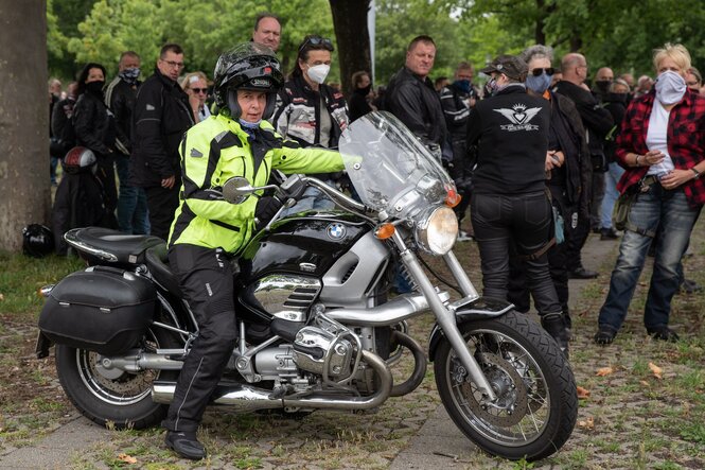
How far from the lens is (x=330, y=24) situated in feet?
153

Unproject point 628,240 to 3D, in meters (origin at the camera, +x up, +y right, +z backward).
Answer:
(-0.04, 2.04, -7.40)

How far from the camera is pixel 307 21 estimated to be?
4675cm

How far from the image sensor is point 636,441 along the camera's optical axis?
203 inches

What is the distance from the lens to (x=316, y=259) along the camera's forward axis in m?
4.85

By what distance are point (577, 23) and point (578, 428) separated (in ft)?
67.0

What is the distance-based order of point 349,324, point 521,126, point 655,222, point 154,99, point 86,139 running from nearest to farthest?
point 349,324 → point 521,126 → point 655,222 → point 154,99 → point 86,139

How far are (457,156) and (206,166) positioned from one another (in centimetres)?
676

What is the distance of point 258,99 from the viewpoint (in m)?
4.95

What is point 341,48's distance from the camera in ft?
44.7

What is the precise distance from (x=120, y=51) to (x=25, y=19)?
137 feet

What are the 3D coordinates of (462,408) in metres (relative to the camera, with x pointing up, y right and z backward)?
(-0.86, 0.55, -4.95)

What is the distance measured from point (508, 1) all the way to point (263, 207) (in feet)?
74.4

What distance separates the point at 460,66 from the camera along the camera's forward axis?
14.0 m

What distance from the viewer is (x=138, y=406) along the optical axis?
535 cm

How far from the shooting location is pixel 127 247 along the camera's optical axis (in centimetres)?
534

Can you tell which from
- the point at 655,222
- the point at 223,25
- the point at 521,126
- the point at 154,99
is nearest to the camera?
the point at 521,126

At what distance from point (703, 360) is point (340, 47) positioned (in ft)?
26.4

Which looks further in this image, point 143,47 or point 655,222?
point 143,47

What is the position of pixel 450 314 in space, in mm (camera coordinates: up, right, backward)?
(-376, 461, -4723)

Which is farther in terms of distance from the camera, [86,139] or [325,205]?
[86,139]

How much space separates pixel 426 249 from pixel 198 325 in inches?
48.0

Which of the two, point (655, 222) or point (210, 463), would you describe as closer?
point (210, 463)
